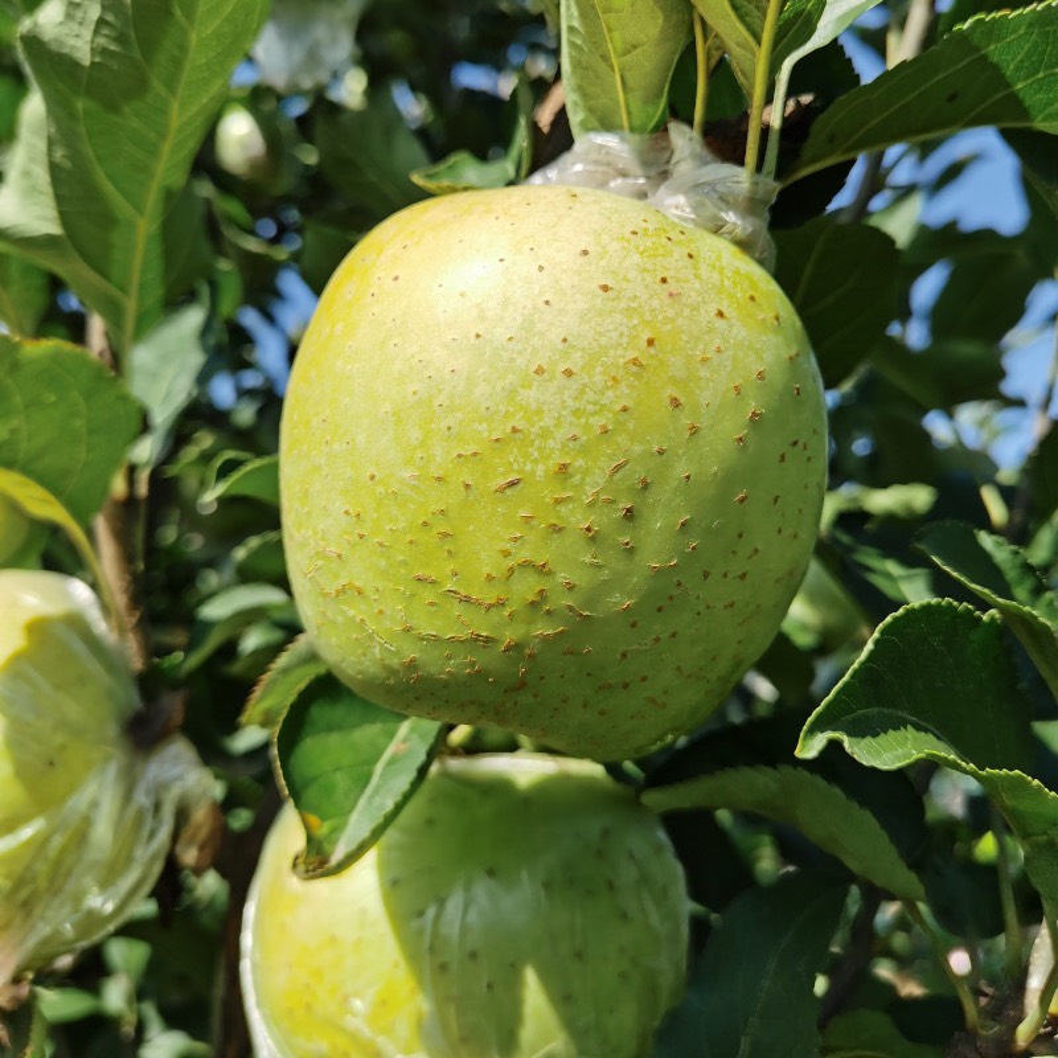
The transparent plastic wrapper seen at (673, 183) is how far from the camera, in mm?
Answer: Approximately 284 mm.
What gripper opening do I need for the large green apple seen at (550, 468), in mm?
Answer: I'd estimate 82 mm.
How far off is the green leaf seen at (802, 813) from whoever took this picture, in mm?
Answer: Looks like 300 mm.
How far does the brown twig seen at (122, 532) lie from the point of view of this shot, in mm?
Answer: Its depth is about 393 mm.
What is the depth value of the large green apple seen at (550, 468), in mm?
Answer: I'd estimate 253 mm.
